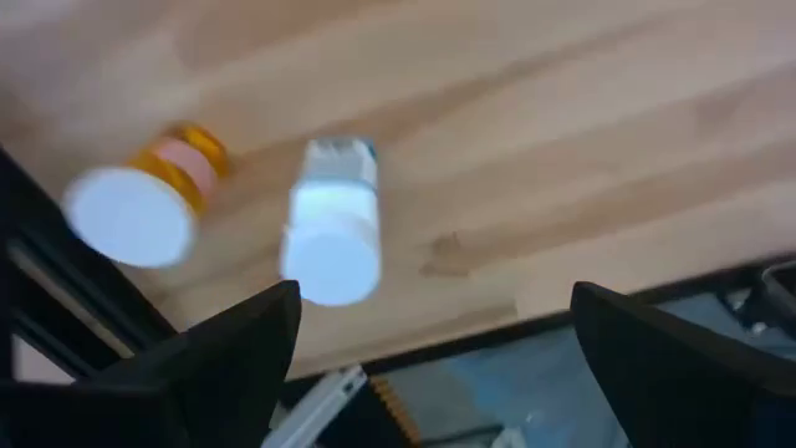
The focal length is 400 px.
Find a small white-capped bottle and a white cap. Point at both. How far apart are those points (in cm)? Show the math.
Small white-capped bottle: pixel (330, 243), depth ≈ 15.2 cm
White cap: pixel (131, 218), depth ≈ 15.8 cm
Gap across the image ≈ 8.1 cm
Depth gap = 15.8 - 15.2 = 0.6 cm
Total distance = sqrt(gap across the image^2 + depth gap^2) = sqrt(8.1^2 + 0.6^2) = 8.1 cm
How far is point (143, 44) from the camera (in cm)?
18.0
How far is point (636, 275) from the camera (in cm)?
27.7
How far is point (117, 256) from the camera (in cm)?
16.6
